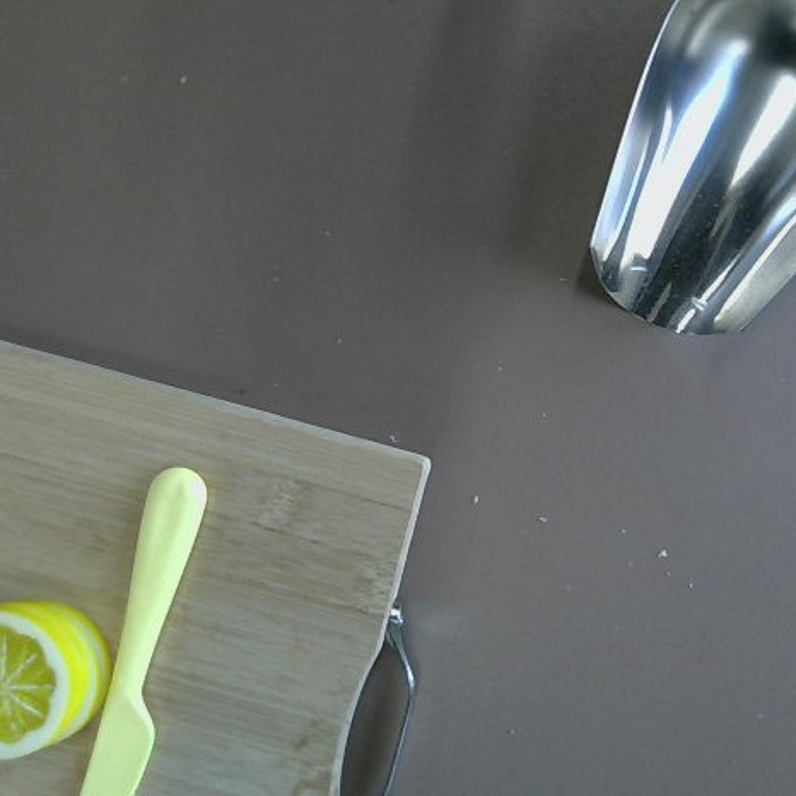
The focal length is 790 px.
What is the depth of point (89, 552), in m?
0.32
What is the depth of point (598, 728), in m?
0.34
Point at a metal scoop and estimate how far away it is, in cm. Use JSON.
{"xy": [784, 87], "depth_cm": 29.7}
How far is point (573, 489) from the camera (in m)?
0.33
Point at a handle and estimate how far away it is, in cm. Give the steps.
Position in the image: (176, 492)
Opposite edges: (124, 688), (184, 469)
Span in pixels = √((184 − 124)² + (688 − 469)²) = 227 px
Physical span ≈ 9.2 cm
Distance from the camera = focal length × physical span / span in pixels = 790 × 9.2 / 227 = 32.0 cm
